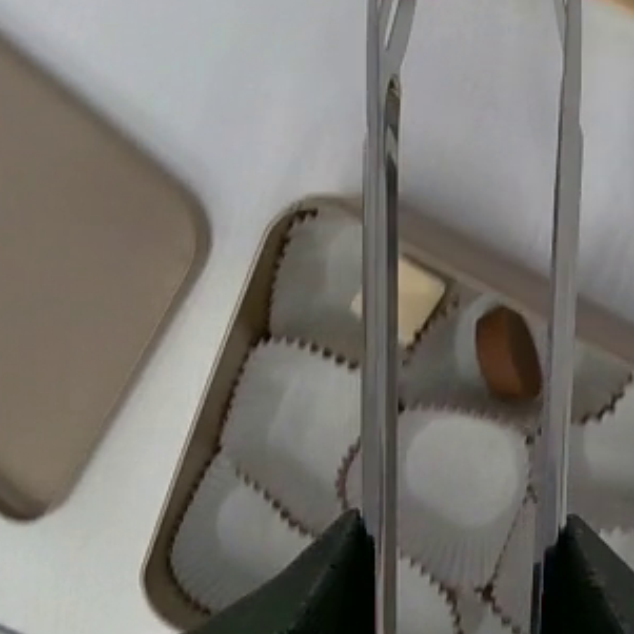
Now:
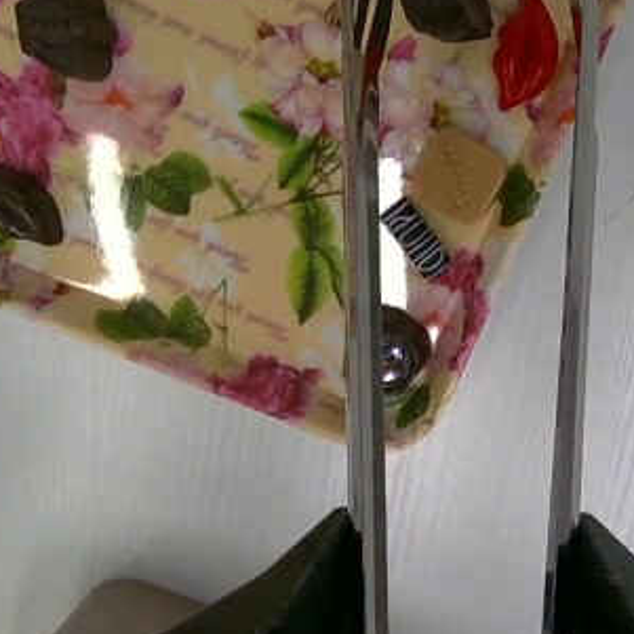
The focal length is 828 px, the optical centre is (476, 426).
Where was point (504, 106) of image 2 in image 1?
out of view
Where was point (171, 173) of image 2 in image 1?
out of view
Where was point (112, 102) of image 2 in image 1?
out of view
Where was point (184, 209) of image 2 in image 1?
out of view
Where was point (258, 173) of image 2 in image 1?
out of view
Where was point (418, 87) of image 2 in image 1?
out of view
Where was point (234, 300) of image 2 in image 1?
out of view
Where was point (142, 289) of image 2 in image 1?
out of view
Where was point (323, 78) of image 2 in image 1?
out of view
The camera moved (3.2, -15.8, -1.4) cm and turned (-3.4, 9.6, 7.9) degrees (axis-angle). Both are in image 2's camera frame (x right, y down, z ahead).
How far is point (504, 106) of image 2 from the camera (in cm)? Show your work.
In image 1: out of view, so can't triangulate
Depth ≈ 25.0 cm
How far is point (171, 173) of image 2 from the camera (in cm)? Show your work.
In image 1: out of view, so can't triangulate
Depth ≈ 26.1 cm
